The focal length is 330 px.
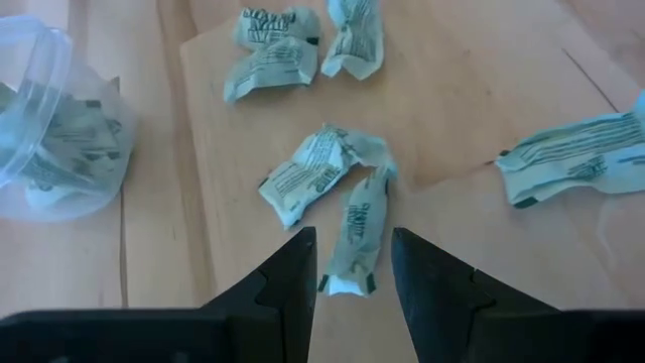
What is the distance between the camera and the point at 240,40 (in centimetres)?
17.3

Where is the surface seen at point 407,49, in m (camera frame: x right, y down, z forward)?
(0.036, -0.059, 0.141)

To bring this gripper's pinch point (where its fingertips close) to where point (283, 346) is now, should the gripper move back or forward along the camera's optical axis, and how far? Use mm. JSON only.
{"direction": "back", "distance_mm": 49}

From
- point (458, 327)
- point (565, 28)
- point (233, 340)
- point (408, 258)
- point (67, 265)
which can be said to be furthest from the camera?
point (67, 265)

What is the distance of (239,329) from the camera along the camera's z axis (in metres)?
0.04

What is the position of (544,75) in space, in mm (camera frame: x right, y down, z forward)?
(83, -42, 122)

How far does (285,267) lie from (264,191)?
2.35 inches

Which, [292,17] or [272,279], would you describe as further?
[292,17]

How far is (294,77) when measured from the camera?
148mm

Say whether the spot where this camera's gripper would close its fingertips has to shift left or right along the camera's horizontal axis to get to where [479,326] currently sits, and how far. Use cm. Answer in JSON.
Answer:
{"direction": "right", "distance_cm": 1.7}

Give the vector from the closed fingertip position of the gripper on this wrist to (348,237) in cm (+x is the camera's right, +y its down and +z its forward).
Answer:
(-0.2, -0.1, 0.2)

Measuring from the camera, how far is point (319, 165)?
0.416ft

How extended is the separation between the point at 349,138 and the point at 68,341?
0.10 meters

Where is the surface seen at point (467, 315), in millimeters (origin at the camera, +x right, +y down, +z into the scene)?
(26, 24, 60)

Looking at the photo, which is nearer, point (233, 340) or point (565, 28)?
point (233, 340)

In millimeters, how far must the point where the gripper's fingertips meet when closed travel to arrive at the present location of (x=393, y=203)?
22

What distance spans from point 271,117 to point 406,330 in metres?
0.10

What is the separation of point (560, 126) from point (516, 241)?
0.04m

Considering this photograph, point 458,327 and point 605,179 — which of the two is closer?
point 458,327

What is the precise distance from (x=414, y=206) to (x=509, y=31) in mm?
84

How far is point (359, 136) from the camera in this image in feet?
0.40

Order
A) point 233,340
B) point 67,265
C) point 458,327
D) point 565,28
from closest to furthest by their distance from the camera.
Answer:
point 233,340 < point 458,327 < point 565,28 < point 67,265

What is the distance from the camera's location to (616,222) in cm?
10.0

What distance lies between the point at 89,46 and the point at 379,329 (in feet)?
0.82

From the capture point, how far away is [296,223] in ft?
0.41

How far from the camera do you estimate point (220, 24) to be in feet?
0.61

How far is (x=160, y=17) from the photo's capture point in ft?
0.68
